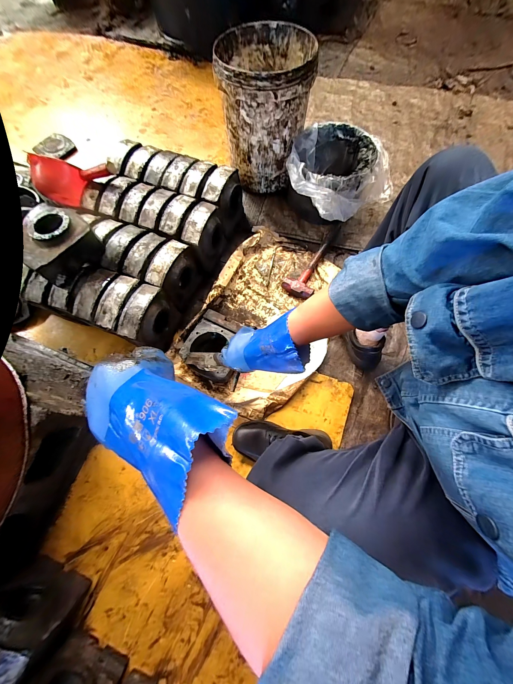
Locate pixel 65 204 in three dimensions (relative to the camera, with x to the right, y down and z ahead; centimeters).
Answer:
(-62.0, -44.7, 75.9)

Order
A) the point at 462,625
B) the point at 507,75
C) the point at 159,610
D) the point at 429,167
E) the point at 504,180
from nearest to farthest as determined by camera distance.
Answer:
the point at 462,625 → the point at 504,180 → the point at 429,167 → the point at 159,610 → the point at 507,75

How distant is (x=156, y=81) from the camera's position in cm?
109.7

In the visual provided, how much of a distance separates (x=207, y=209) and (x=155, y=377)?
65.8cm

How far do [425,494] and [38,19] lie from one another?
263.1cm

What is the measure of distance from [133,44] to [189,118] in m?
0.611

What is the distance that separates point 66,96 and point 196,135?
0.667m

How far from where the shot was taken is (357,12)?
107.3 cm

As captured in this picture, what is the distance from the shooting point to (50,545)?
586mm

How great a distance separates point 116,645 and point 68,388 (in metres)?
0.631

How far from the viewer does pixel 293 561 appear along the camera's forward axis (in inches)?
6.19

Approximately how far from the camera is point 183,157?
76.0 cm

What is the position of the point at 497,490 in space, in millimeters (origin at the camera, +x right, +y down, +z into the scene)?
(174, 107, 169)

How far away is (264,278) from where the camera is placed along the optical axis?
2.706 ft

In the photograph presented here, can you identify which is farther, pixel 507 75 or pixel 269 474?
pixel 507 75

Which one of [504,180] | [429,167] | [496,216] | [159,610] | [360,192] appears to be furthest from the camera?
[360,192]

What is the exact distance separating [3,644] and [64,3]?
2.686 m

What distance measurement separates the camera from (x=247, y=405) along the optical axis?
685 millimetres

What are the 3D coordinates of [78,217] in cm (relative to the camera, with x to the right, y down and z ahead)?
(-46.7, -32.6, 61.4)

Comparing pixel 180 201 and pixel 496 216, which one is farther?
pixel 180 201

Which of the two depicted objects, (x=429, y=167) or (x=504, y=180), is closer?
(x=504, y=180)

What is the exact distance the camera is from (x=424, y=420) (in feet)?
0.850

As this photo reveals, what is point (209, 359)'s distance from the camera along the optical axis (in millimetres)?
593
